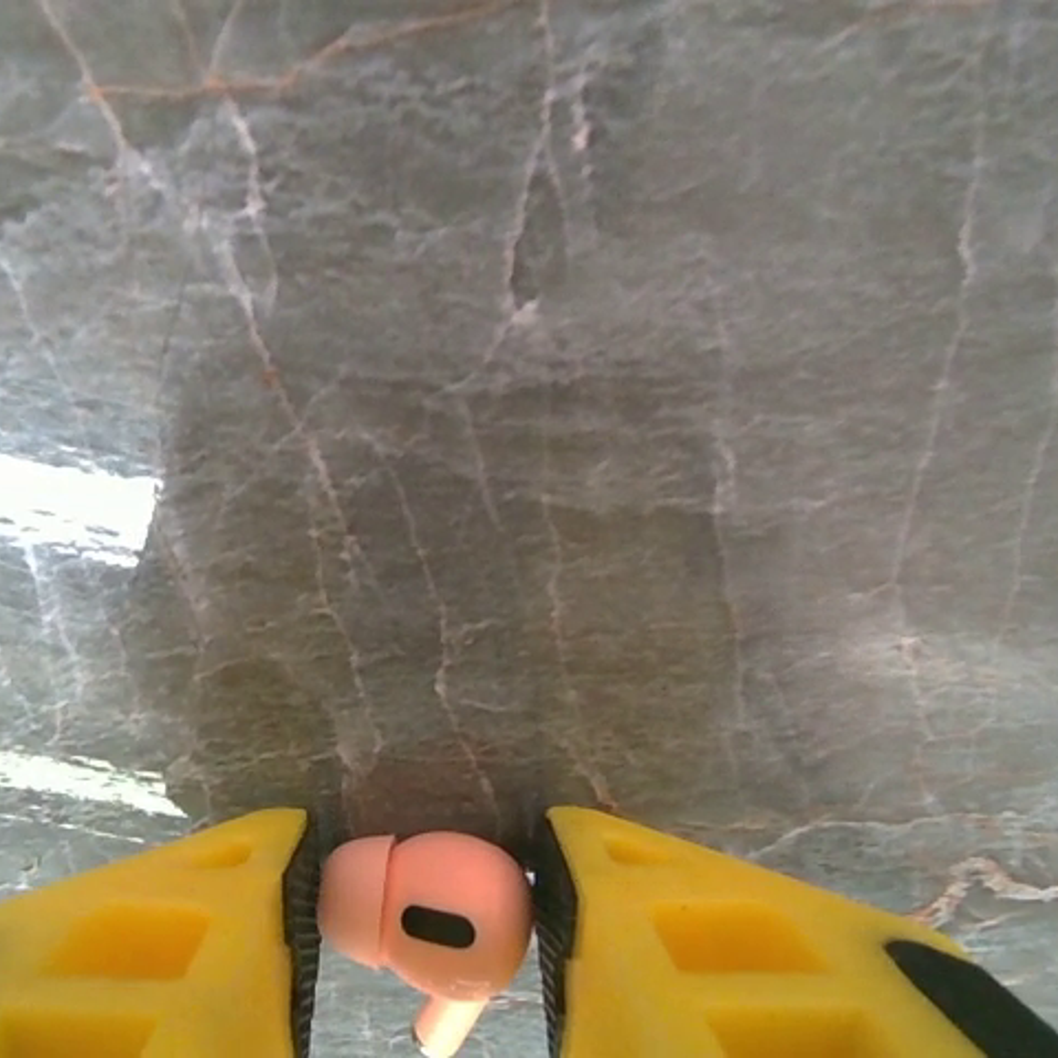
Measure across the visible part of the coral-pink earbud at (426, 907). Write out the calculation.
True size ≈ 2.0 cm
Edge pixels: (366, 838), (499, 991)
Size in the image = √((499 − 366)² + (991 − 838)²) = 203 px
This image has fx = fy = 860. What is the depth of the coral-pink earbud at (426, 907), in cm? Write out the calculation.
Depth = focal length × true size ÷ size in the image = 860 × 2.0 ÷ 203 = 8.5 cm
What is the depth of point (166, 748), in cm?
8.6
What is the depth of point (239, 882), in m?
0.072
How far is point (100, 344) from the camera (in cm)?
6.9
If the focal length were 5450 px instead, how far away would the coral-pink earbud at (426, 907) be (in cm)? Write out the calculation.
Depth = focal length × true size ÷ size in the image = 5450 × 2.0 ÷ 203 = 53.7 cm
